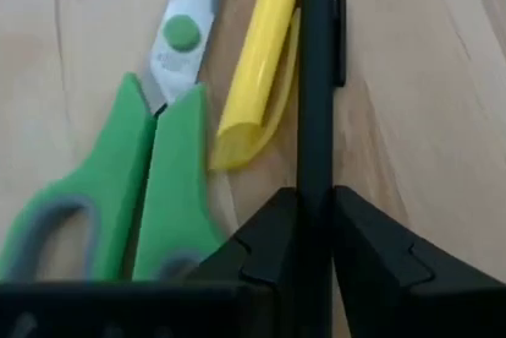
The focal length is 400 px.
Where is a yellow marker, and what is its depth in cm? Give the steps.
Pixel: (268, 37)
Edges: (245, 36), (297, 52)
Apparent span = √((297 - 245)² + (52 - 36)²) = 54 px
Real span ≈ 1.5 cm
Depth = focal length · real span / apparent span = 400 · 1.5 / 54 = 11.1 cm
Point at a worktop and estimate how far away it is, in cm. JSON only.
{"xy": [473, 98], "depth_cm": 10.3}
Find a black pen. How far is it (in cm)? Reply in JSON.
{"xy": [314, 87], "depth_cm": 10.4}
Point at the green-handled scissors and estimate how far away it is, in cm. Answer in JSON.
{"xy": [137, 164], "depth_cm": 9.7}
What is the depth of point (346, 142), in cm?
10.2
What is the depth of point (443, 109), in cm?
10.3
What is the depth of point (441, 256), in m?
0.067
